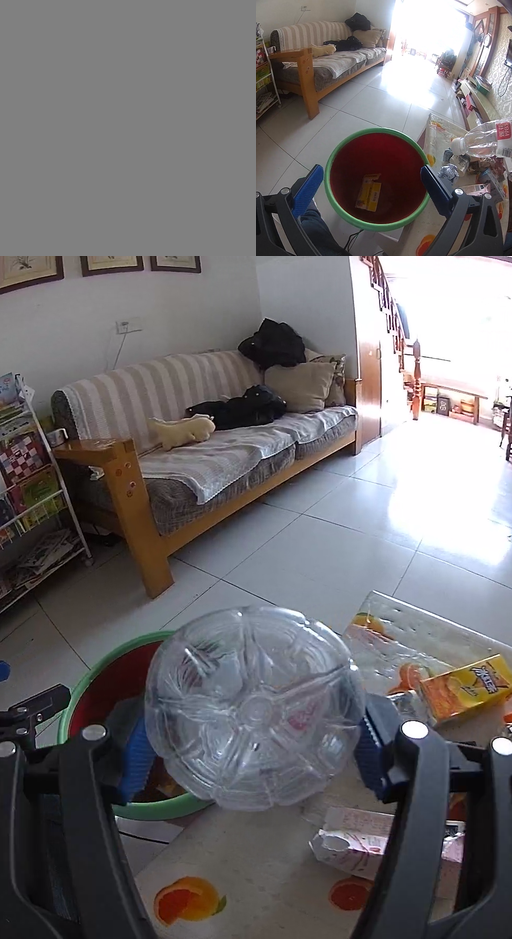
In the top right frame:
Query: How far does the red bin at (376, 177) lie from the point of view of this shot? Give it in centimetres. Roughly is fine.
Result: Approx. 36 centimetres.
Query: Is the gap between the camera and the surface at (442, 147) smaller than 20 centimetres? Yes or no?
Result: No.
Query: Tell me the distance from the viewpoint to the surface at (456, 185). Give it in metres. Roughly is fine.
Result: Approx. 0.28 metres.
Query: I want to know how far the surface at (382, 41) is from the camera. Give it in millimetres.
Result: Approx. 1806 millimetres.
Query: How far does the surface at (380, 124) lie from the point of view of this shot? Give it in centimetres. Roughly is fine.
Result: Approx. 102 centimetres.
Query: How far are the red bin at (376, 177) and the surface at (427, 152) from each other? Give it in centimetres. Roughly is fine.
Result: Approx. 18 centimetres.
